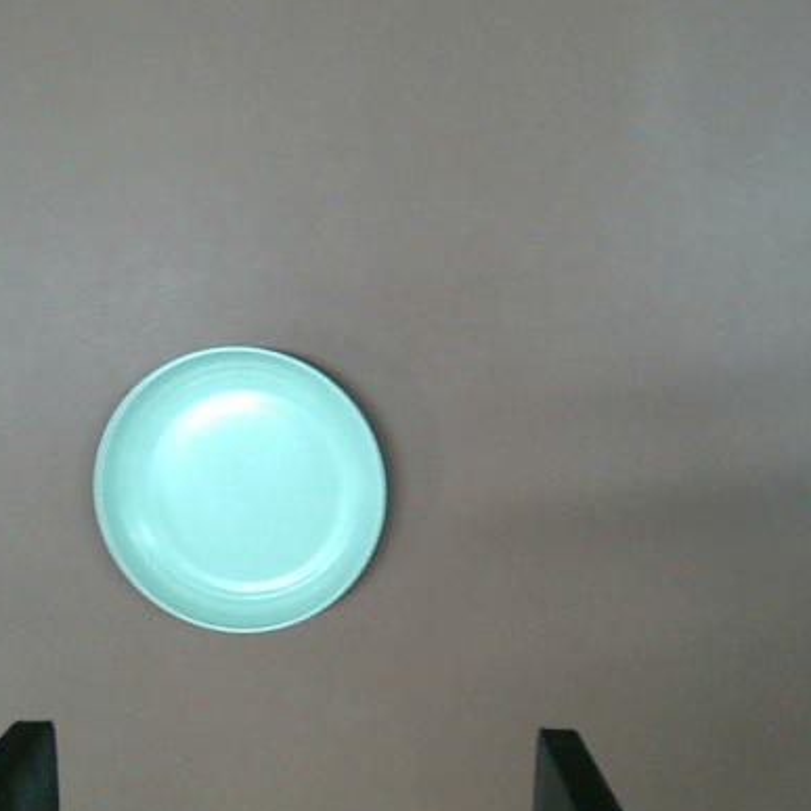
How far is it from the fingertips to the pale mint green round plate at (239,483)?
a: 41.9 cm
b: 62.0 cm
c: 28.4 cm
d: 19.2 cm
a
